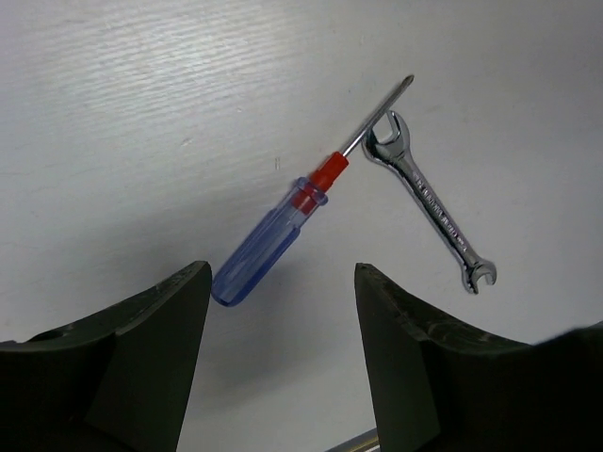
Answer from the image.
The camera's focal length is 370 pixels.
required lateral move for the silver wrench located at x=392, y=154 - right
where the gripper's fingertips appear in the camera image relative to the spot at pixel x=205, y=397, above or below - above
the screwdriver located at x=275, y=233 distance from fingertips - 5.0 centimeters
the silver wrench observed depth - 21.9 centimeters
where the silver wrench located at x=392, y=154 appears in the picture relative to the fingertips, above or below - above
